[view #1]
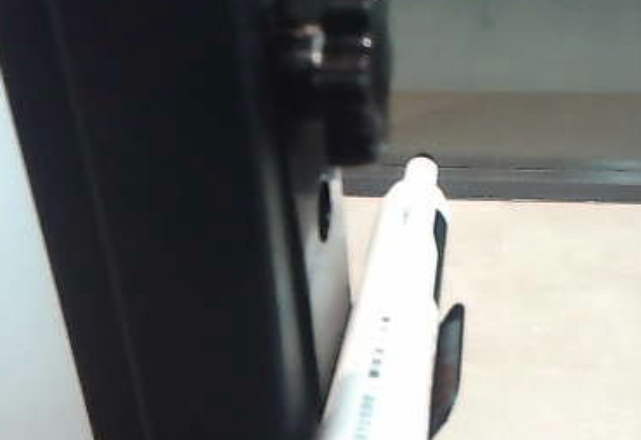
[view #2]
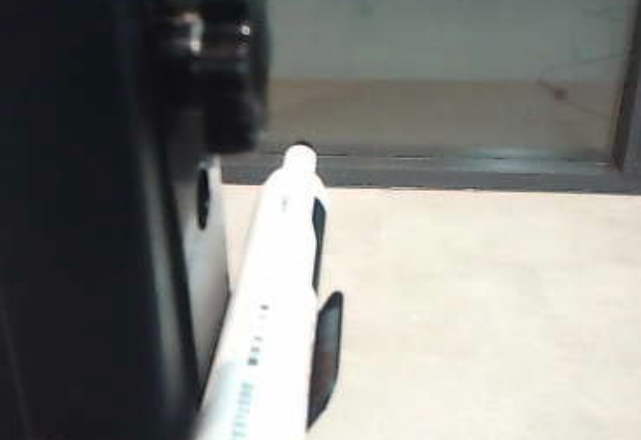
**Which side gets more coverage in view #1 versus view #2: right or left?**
left

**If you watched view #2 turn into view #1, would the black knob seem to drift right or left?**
right

